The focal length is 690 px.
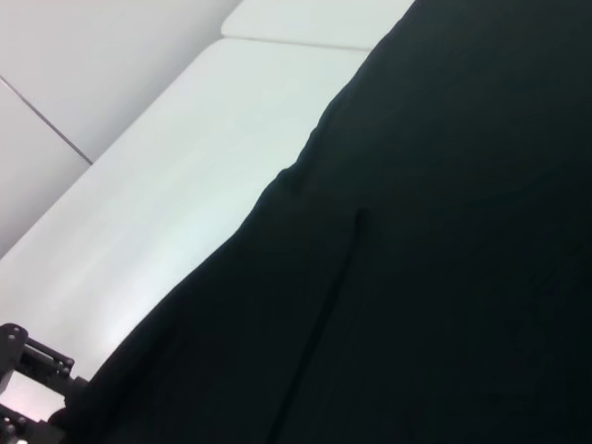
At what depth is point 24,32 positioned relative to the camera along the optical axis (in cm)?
72.2

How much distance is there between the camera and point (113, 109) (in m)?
0.795

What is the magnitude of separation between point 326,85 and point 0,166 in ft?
1.232

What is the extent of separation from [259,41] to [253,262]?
0.322m

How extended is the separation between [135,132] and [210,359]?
37.0 centimetres

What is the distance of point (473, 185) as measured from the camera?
426 mm

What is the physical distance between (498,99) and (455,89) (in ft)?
0.133

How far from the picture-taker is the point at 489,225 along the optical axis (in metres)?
0.399

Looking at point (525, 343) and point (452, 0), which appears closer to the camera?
point (525, 343)

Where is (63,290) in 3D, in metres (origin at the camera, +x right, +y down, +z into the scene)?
(-0.207, 0.060, 0.620)

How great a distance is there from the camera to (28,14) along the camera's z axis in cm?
71.9

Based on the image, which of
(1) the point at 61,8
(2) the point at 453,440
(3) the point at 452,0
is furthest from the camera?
(1) the point at 61,8

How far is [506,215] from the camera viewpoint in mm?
397

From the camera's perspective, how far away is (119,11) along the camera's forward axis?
30.38 inches

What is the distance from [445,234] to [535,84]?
127 millimetres

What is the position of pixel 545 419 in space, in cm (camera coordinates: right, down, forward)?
(11.2, 8.9, 31.2)

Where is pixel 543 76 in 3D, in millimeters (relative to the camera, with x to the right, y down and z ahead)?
(164, -96, 455)

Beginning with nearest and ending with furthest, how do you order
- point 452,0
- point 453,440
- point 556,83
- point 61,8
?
point 453,440 < point 556,83 < point 452,0 < point 61,8

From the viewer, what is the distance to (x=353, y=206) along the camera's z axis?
47.4 centimetres

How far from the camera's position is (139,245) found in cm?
59.7

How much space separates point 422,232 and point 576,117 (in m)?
0.116

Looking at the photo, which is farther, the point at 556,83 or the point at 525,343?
the point at 556,83

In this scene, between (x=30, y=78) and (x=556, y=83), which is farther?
(x=30, y=78)
